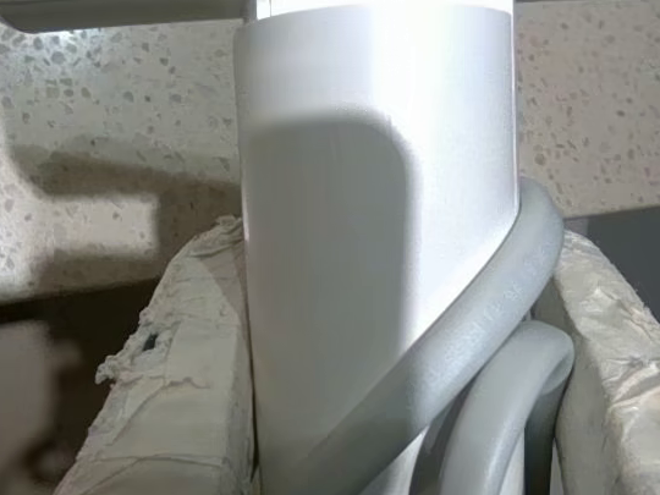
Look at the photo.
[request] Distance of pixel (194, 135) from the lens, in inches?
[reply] 10.5 in
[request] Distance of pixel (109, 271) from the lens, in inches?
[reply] 9.9 in
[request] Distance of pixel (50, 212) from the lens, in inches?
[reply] 9.7 in
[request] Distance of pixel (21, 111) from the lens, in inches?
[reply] 9.7 in
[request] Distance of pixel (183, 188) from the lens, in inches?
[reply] 10.4 in
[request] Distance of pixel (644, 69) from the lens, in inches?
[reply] 13.9 in
